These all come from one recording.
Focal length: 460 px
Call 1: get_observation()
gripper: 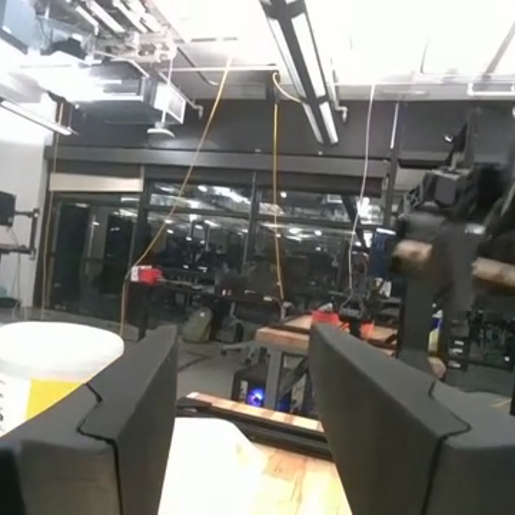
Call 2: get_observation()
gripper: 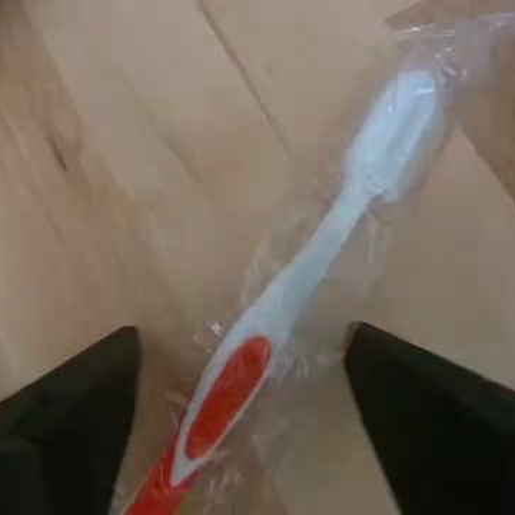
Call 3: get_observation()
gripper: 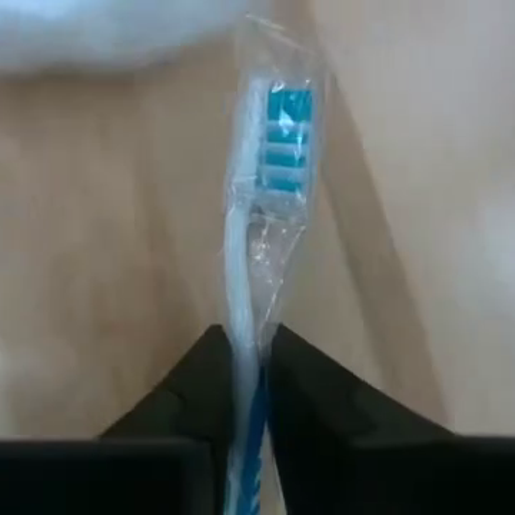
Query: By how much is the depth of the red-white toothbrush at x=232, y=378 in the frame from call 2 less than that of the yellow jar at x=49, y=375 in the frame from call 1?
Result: 253 mm
